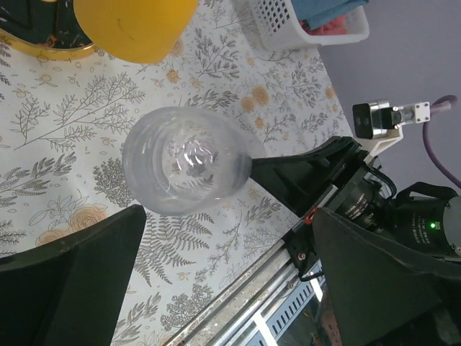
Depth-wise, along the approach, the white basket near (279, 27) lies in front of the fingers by 427 mm.
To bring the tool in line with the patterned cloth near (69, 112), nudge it left.
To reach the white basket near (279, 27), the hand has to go right.
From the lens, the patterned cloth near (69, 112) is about 332 mm away.
